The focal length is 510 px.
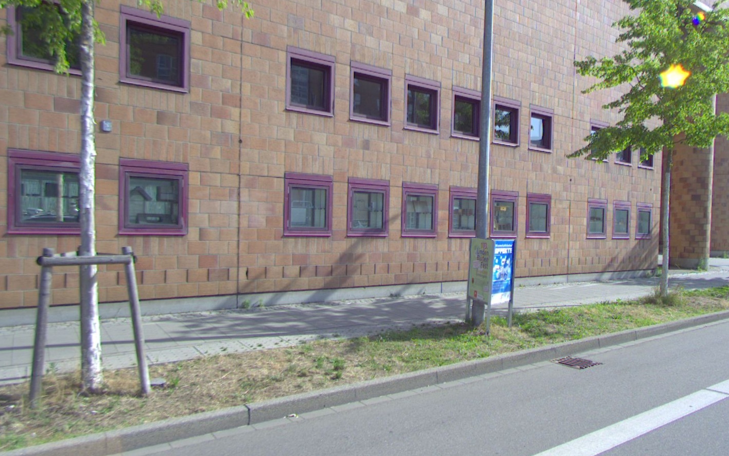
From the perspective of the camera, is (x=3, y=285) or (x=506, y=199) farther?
(x=506, y=199)

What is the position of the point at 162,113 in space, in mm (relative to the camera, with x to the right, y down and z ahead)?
(-2856, -1573, 7550)

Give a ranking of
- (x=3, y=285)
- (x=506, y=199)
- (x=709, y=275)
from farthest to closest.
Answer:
(x=709, y=275) → (x=506, y=199) → (x=3, y=285)

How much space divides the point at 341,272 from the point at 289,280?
100 centimetres

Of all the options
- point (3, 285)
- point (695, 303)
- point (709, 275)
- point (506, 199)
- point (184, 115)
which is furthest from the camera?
point (709, 275)

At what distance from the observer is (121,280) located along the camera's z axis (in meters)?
7.32

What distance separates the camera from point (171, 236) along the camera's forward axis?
7662 mm

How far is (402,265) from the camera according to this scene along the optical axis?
9.82 meters

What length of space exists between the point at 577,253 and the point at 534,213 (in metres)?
1.60

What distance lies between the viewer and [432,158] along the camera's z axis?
400 inches

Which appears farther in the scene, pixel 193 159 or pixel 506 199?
pixel 506 199

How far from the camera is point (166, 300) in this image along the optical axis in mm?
7653

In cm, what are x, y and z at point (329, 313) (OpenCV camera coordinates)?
(-51, 123, 777)

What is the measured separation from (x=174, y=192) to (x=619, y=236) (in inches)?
453

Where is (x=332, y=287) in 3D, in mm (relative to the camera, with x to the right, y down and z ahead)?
(-546, 1016, 9063)

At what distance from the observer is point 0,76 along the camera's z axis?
6.62 metres

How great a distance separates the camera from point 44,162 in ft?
22.5

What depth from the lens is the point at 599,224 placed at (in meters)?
13.6

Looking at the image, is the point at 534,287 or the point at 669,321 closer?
the point at 669,321

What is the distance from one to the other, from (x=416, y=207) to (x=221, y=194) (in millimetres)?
3922

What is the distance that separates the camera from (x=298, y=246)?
8693 mm

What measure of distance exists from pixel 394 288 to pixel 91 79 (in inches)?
252

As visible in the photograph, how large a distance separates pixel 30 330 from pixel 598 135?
10027mm
